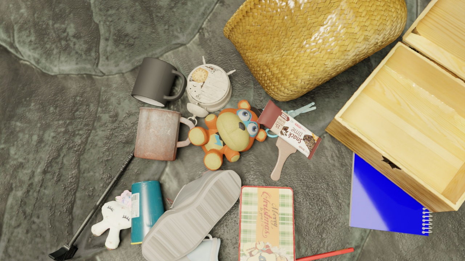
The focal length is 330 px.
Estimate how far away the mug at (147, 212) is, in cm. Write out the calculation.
Edges: (141, 181), (141, 243)
Physical size ≈ 12.9 cm
Size in the image = 243 − 181 = 62 px
Distance from the camera = focal length × physical size ÷ size in the image = 330 × 12.9 ÷ 62 = 68.7 cm
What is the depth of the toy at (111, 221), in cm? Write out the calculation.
Edges: (127, 189), (96, 236)
Physical size ≈ 12.0 cm
Size in the image = √((127 − 96)² + (236 − 189)²) = 56 px
Distance from the camera = focal length × physical size ÷ size in the image = 330 × 12.0 ÷ 56 = 70.7 cm
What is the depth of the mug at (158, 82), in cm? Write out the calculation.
Edges: (137, 75), (184, 91)
Physical size ≈ 10.9 cm
Size in the image = √((184 − 137)² + (91 − 75)²) = 50 px
Distance from the camera = focal length × physical size ÷ size in the image = 330 × 10.9 ÷ 50 = 71.9 cm
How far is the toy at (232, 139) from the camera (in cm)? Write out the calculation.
Edges: (202, 149), (260, 112)
Physical size ≈ 14.6 cm
Size in the image = √((260 − 202)² + (149 − 112)²) = 69 px
Distance from the camera = focal length × physical size ÷ size in the image = 330 × 14.6 ÷ 69 = 69.8 cm
